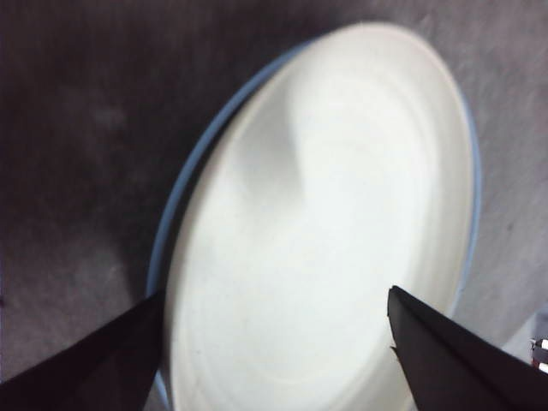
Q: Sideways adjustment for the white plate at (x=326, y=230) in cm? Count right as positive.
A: +2.1
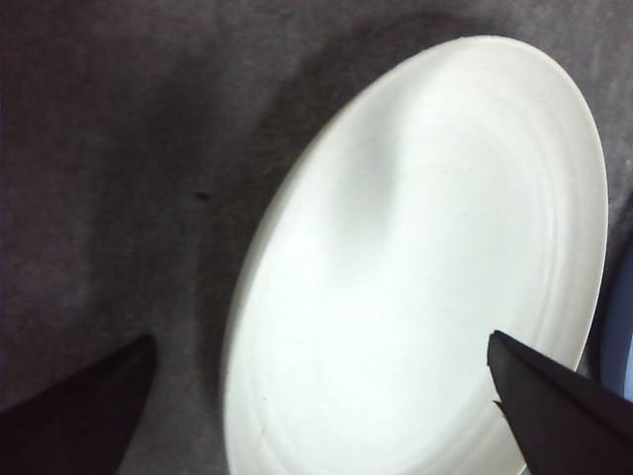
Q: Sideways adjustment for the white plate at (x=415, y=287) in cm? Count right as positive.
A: +3.7
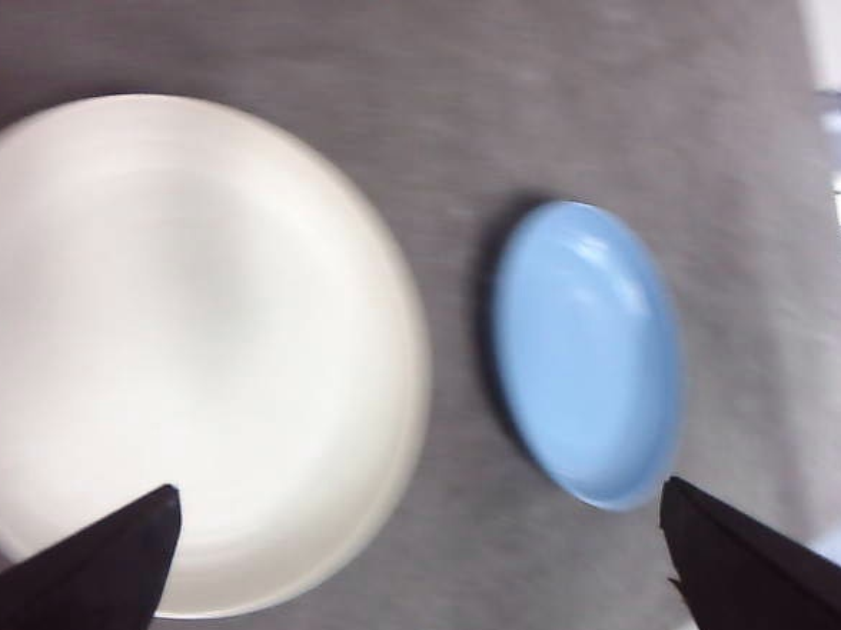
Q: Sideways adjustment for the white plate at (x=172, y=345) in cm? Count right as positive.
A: -10.6
